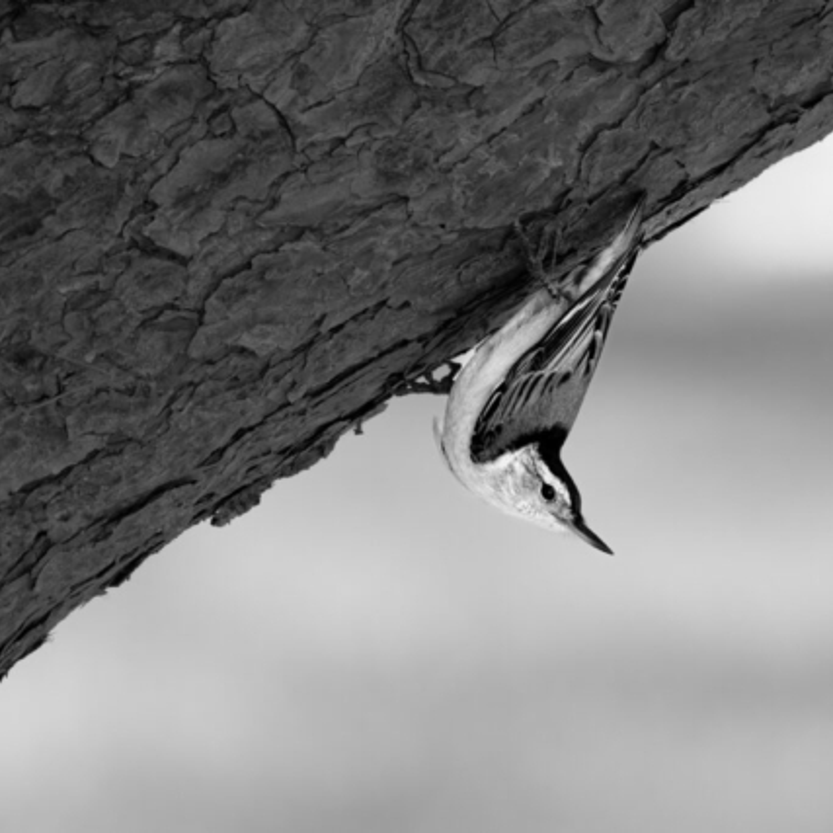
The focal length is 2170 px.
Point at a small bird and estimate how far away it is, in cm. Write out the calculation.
Location: (535, 391)
Edge pixels: (492, 504), (640, 199)
Span in the image = √((640 - 492)² + (504 - 199)²) = 339 px
True span ≈ 11.4 cm
Distance from the camera = focal length · true span / span in the image = 2170 · 11.4 / 339 = 73.0 cm
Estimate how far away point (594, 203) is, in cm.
64.6
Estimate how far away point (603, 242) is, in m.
0.67
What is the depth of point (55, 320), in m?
0.60
